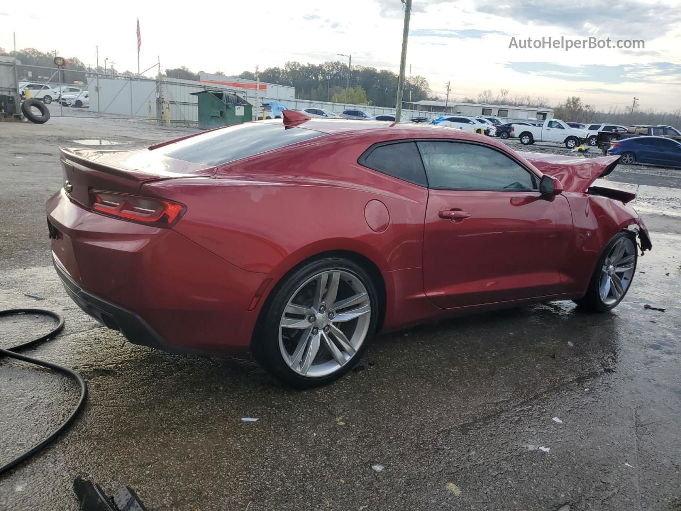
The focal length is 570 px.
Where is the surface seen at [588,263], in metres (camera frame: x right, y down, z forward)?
(2.02, 0.06, 4.62)

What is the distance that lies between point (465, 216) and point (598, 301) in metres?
1.94

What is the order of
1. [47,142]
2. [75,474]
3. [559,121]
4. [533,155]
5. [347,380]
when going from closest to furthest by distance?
[75,474] < [347,380] < [533,155] < [47,142] < [559,121]

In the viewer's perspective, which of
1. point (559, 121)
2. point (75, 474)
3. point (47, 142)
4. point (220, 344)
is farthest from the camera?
point (559, 121)

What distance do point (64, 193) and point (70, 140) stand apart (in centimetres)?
1536

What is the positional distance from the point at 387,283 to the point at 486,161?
1298 mm

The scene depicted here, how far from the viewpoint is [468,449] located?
9.18ft

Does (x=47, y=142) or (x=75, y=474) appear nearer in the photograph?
(x=75, y=474)

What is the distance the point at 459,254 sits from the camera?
12.2 feet

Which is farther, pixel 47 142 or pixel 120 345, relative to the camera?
pixel 47 142

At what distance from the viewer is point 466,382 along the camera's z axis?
352 cm

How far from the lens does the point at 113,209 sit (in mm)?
2762

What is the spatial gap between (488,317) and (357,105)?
63.1 metres

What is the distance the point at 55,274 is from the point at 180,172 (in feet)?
8.20

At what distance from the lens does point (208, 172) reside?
3002mm

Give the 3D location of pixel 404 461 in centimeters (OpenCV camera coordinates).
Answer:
(30, 97, 266)

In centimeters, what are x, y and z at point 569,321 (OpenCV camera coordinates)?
(194, 56, 482)

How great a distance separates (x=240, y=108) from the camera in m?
30.0

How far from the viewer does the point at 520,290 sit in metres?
4.19

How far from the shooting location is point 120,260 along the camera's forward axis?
2648 mm

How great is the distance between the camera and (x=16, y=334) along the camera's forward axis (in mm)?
3674

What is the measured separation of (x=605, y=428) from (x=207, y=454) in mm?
2114

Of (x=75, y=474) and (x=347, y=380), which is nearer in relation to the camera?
(x=75, y=474)
